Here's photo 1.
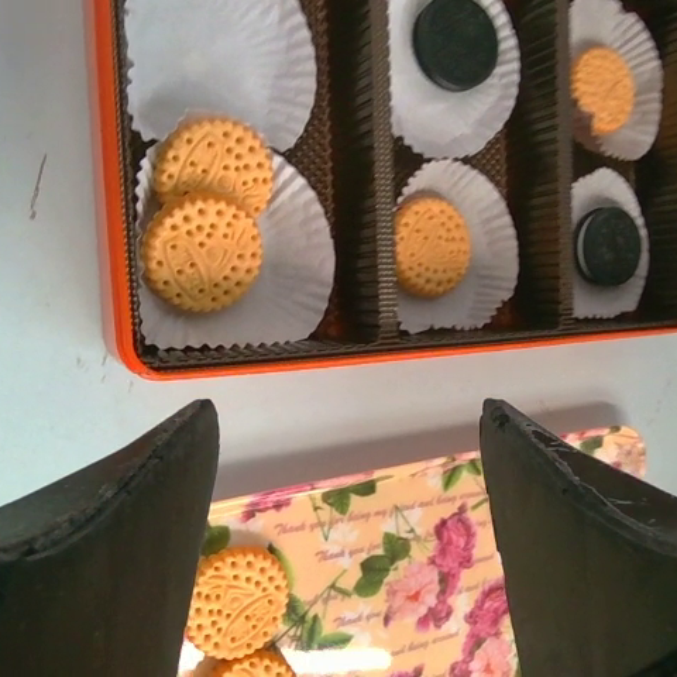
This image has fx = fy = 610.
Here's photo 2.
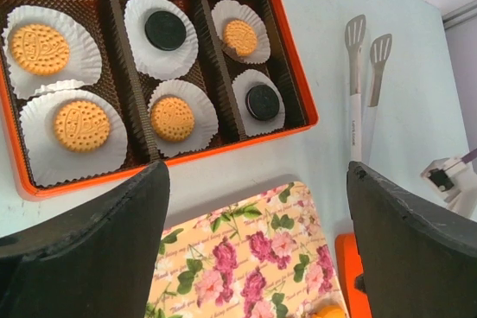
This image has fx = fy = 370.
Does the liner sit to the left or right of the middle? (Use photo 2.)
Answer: left
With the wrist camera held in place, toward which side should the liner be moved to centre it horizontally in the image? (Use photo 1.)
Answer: left
